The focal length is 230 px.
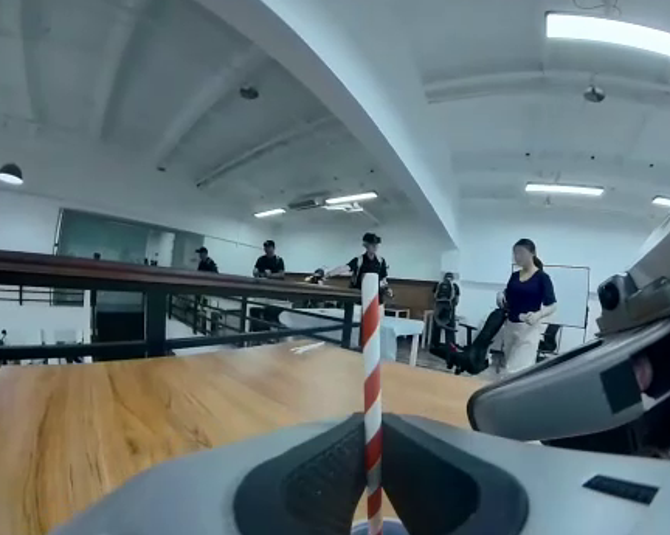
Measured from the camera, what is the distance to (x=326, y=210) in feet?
20.546

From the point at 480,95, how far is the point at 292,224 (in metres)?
5.481

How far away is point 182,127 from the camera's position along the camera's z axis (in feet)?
12.803

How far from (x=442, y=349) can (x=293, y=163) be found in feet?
14.995

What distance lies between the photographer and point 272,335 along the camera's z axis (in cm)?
106.4

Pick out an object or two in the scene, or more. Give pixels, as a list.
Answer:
- red-and-white striped straw (374, 416)

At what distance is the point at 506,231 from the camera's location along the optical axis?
4.216 meters

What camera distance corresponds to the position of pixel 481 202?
180.35 inches

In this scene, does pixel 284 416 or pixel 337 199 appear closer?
pixel 284 416

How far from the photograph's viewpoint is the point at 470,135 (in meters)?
3.094

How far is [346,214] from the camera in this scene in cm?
594.0

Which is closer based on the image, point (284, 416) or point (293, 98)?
point (284, 416)

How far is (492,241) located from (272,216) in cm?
605.4

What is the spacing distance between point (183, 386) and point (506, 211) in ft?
18.803

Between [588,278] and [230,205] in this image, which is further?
[230,205]

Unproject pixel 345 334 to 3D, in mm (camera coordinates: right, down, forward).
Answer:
(71, 515, 1758)

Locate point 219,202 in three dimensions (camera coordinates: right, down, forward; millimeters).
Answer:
(-3267, -1870, 6440)

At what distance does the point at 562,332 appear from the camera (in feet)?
10.471
